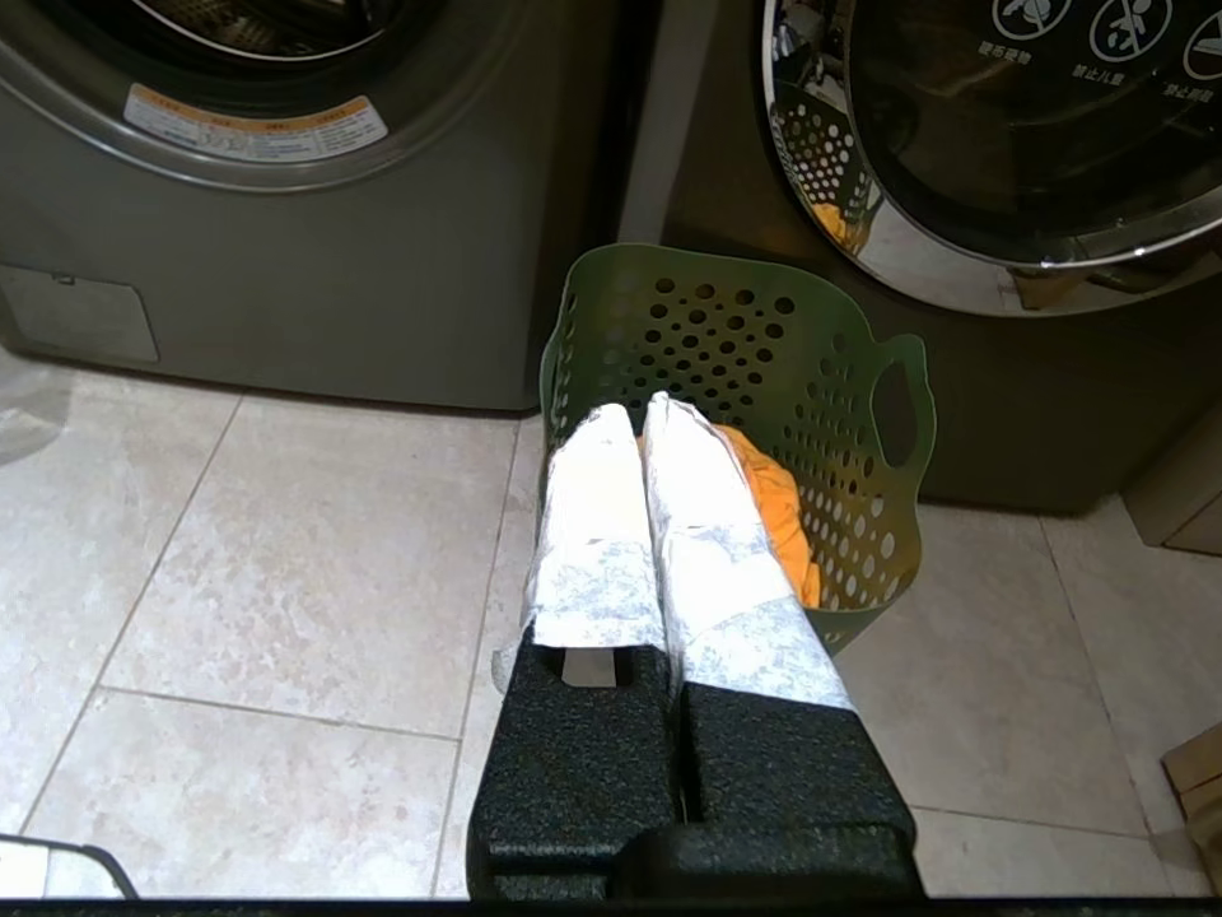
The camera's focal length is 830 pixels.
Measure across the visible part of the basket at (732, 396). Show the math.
Real size ≈ 36.5 cm
Opposite edges: (566, 280), (917, 525)
Apparent size = sqrt((917 - 566)^2 + (525 - 280)^2) = 428 px
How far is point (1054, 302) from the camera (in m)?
0.766
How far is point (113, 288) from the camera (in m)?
0.888
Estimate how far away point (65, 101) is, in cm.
75.7
